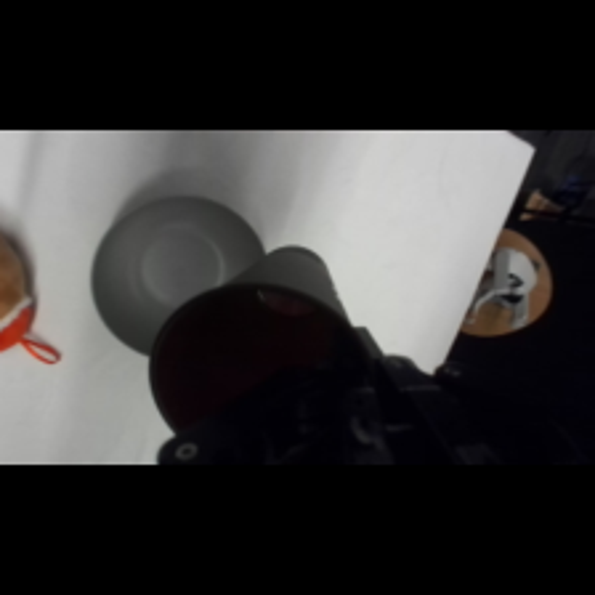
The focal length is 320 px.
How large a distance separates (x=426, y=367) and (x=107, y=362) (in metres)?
0.531

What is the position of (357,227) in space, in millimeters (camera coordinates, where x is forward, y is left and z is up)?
(463, -84, 108)

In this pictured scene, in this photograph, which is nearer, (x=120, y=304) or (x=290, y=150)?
(x=120, y=304)

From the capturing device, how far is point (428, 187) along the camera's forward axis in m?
0.491

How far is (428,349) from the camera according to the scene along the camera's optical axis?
0.606m

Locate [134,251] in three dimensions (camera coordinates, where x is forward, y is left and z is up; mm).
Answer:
(346, 177, 55)

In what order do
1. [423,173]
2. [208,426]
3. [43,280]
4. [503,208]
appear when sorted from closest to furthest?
1. [208,426]
2. [43,280]
3. [423,173]
4. [503,208]

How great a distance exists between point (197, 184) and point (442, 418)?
35.8cm

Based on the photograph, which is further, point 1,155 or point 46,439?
point 46,439

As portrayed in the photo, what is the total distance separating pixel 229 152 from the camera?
36.7 cm

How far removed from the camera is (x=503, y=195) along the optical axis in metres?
0.557

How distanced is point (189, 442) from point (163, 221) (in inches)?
12.38

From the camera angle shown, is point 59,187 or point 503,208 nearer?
point 59,187

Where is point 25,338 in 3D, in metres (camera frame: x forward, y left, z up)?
(0.339, 0.289, -0.039)

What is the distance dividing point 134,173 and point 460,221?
48.7 cm

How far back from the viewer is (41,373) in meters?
0.358

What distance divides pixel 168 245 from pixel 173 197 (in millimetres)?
63

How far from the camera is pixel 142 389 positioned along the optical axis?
40.9cm

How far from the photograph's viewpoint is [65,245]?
0.332 m

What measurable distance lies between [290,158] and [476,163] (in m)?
0.319

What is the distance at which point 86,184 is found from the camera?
32.4cm

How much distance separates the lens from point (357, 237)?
46.8 centimetres

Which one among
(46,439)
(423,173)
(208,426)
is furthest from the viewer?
(423,173)
